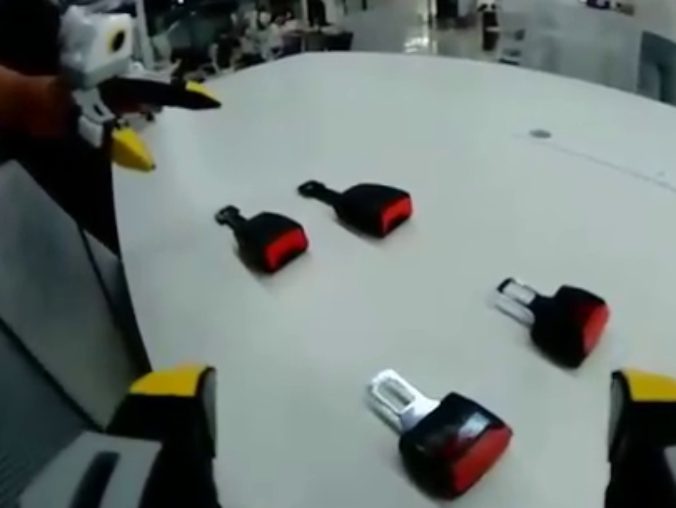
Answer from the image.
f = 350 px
**Compute the norm of the vector from pixel (665, 264) to pixel (570, 139).
1: 36 mm 2: 154 mm 3: 75 mm 4: 318 mm**
4

**Compute the norm of the vector from pixel (628, 233) to pixel (606, 274).
1: 40 mm 2: 83 mm 3: 58 mm**
2

**Compute the norm of the vector from pixel (247, 142) to pixel (259, 40).
1: 5399 mm 2: 8148 mm**
1

